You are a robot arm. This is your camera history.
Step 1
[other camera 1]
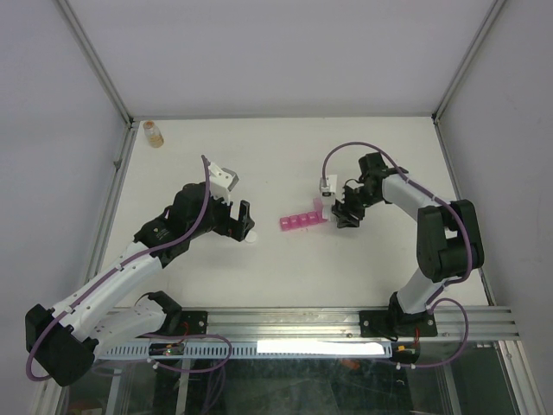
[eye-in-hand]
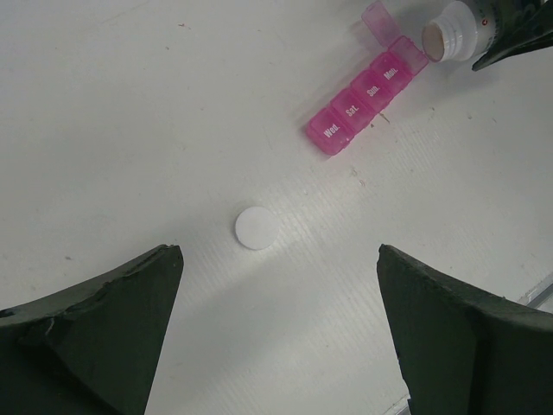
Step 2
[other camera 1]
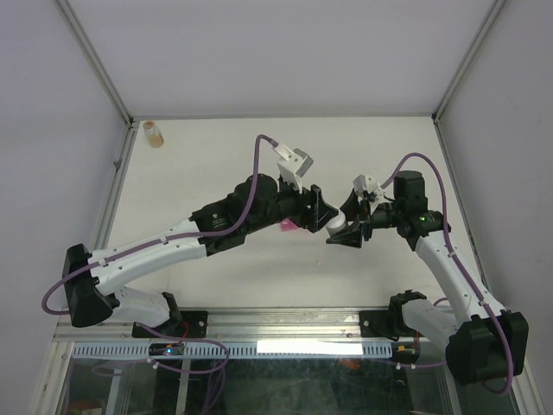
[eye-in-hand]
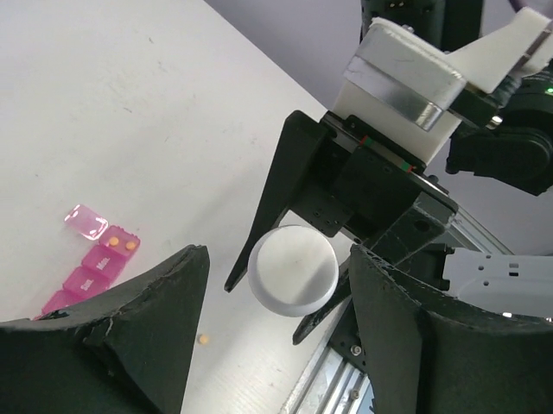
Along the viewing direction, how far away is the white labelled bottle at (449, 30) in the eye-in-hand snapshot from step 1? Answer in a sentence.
The z-distance from the camera to the white labelled bottle at (449, 30) in the eye-in-hand snapshot from step 1 is 11.1 inches.
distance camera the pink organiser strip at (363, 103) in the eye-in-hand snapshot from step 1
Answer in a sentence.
The pink organiser strip at (363, 103) in the eye-in-hand snapshot from step 1 appears at a camera distance of 12.4 inches.
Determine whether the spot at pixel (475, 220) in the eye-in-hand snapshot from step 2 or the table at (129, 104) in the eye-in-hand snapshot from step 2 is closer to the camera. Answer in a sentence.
Of the table at (129, 104) in the eye-in-hand snapshot from step 2 and the spot at pixel (475, 220) in the eye-in-hand snapshot from step 2, the one nearer the lens is the table at (129, 104) in the eye-in-hand snapshot from step 2.
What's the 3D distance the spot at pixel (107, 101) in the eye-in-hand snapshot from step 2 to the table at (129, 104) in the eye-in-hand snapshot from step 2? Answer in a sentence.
The distance from the spot at pixel (107, 101) in the eye-in-hand snapshot from step 2 to the table at (129, 104) in the eye-in-hand snapshot from step 2 is 1.2 inches.
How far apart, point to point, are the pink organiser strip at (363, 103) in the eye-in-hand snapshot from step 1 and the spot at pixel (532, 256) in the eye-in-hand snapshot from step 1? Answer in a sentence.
Going straight from the pink organiser strip at (363, 103) in the eye-in-hand snapshot from step 1 to the spot at pixel (532, 256) in the eye-in-hand snapshot from step 1 covers 9.5 inches.
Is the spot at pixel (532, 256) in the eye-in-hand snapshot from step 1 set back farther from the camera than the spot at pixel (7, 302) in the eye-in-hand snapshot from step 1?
Yep.
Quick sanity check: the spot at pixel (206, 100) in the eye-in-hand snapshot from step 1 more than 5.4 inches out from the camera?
Yep.
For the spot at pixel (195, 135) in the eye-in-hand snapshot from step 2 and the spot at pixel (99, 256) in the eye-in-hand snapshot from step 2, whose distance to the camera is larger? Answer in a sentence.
As for the spot at pixel (195, 135) in the eye-in-hand snapshot from step 2 and the spot at pixel (99, 256) in the eye-in-hand snapshot from step 2, the farther away is the spot at pixel (195, 135) in the eye-in-hand snapshot from step 2.
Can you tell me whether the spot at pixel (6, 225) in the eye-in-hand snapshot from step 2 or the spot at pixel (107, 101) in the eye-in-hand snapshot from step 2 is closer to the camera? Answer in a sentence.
Between the spot at pixel (107, 101) in the eye-in-hand snapshot from step 2 and the spot at pixel (6, 225) in the eye-in-hand snapshot from step 2, the nearer to the camera turns out to be the spot at pixel (6, 225) in the eye-in-hand snapshot from step 2.
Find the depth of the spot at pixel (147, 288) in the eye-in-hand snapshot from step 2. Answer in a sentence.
Measured from the camera, the spot at pixel (147, 288) in the eye-in-hand snapshot from step 2 is 3.6 inches away.
